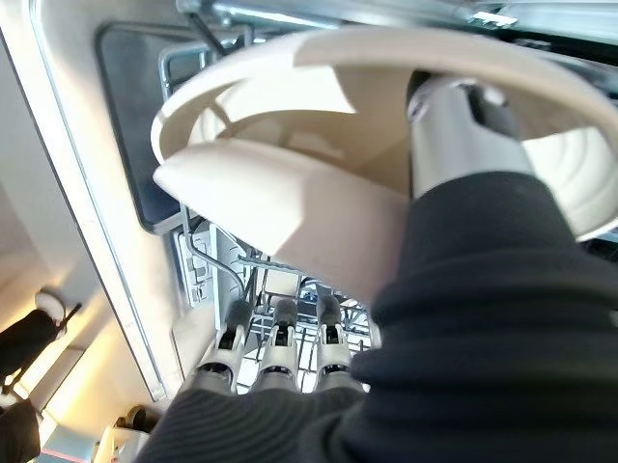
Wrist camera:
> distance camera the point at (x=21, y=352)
1.175 m.
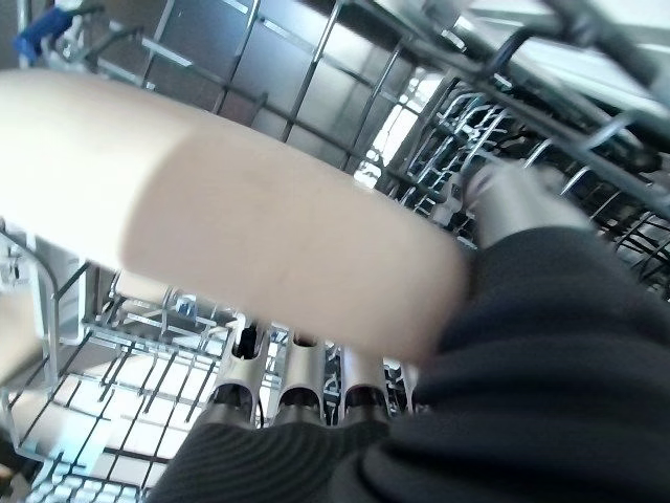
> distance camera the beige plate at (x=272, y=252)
0.074 m.
